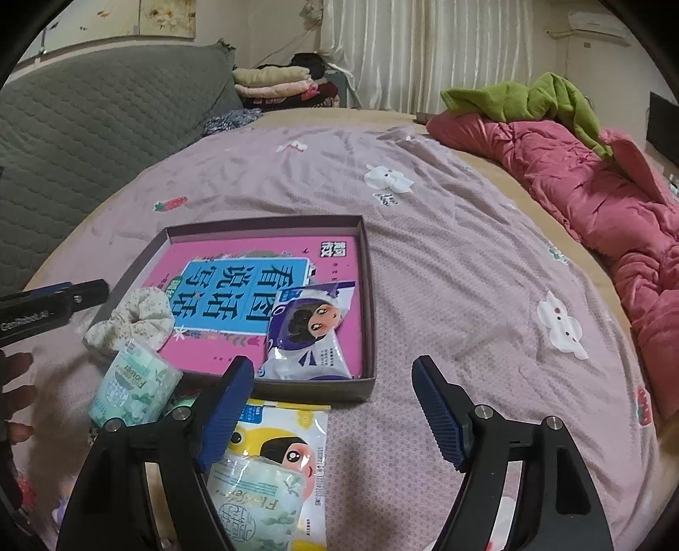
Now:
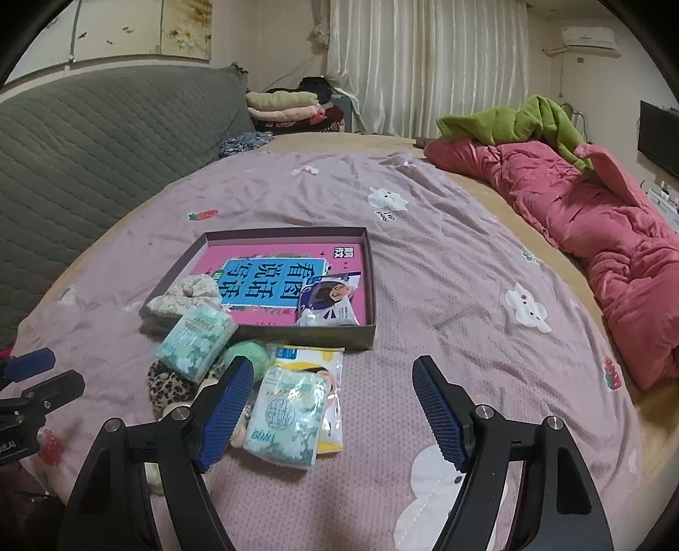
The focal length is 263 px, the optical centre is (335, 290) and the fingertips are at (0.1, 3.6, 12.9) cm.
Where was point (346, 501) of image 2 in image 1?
out of view
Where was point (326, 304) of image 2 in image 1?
[302, 341]
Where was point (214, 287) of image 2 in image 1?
[165, 304]
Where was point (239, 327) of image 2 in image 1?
[183, 375]
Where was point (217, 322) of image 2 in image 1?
[150, 375]
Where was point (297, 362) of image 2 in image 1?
[263, 428]
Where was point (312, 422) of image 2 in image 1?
[280, 537]
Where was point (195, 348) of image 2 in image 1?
[126, 412]
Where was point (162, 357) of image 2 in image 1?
[94, 418]
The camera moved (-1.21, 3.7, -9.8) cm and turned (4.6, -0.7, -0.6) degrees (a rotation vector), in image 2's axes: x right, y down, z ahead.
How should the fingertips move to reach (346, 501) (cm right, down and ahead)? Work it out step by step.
Same point in image 1: out of view, so can't triangulate
Depth by eye ~ 15.6 cm
Right of the camera ~ 0.9 cm
Down from the camera ~ 16.5 cm
From the fingertips = (right, down, depth) - fingertips = (0.9, 16.5, 15.6) - (0.1, 3.6, 12.9) = (0.8, 12.9, 2.7) cm
If I closed now, would that point be between the fingertips? no
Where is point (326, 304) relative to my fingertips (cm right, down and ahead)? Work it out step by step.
Same point in image 1: (302, 341)
Lens distortion: small
Without the rotation = (302, 341) rotated by (-4.6, 0.7, 0.6) degrees = (304, 363)
Shift in y = 363 - 304 = 59 px
Pixels from centre = 363 - 290 = 73 px
Depth = (focal length * move down - pixels from centre * move ahead) / shift = (263 * 3.7 - 73 * (-9.8)) / 59 = (973.1 - (-715.4)) / 59 = 1688.5 / 59 = 28.6 cm
Right of the camera = (x - centre x) * depth / focal length = (326 - 335) * 28.6 / 263 = -1.0 cm
Down from the camera = (y - centre y) * depth / focal length = (304 - 290) * 28.6 / 263 = 1.5 cm
From the fingertips = (right, down, depth) - fingertips = (-1.0, 1.5, 28.6) - (0.1, 3.6, 12.9) = (-1.1, -2.1, 15.7) cm
If I closed now, would that point be between the fingertips? no
